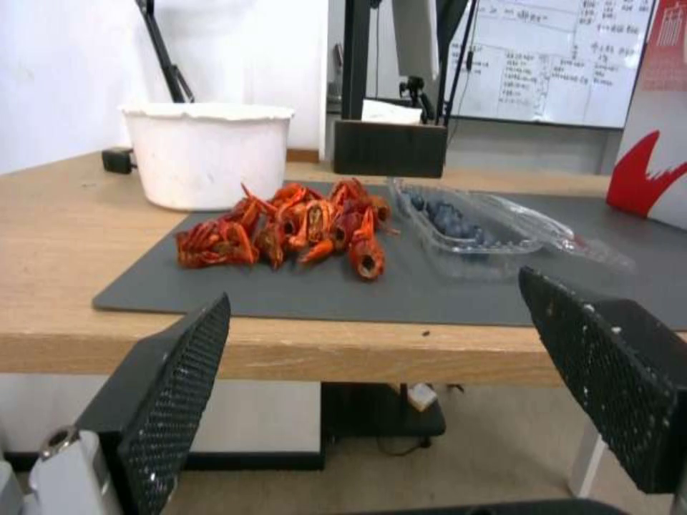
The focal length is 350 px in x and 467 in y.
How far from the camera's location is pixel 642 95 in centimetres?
52.1

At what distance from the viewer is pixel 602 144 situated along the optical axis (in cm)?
311.6

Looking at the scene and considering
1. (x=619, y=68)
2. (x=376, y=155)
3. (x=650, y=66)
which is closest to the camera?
(x=650, y=66)

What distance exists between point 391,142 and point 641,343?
0.651 meters

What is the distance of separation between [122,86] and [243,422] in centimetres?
77.0

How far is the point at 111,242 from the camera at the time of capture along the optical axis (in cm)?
34.4

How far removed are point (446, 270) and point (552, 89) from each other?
9.814ft

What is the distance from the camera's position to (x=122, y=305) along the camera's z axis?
24.4 cm

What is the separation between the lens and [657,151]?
0.505m

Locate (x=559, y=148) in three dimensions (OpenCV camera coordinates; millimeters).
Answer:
(1955, -766, 3124)

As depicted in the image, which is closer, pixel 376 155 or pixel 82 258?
pixel 82 258

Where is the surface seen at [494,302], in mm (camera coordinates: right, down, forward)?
(122, 25, 280)

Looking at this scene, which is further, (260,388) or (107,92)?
(260,388)

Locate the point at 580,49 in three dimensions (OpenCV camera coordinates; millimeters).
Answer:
(1764, -1181, 2563)

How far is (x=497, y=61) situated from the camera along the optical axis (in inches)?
101.48

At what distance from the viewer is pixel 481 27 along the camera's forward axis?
2.495 m

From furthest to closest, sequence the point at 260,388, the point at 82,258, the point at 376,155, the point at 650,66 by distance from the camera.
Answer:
the point at 260,388 → the point at 376,155 → the point at 650,66 → the point at 82,258

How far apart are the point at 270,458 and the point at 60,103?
92.3 centimetres

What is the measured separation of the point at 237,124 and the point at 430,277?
0.256 metres

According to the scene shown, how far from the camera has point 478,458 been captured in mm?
1228

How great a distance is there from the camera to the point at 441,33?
1.320 meters

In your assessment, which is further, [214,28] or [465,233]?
[214,28]

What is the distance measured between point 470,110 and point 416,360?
2.839 metres
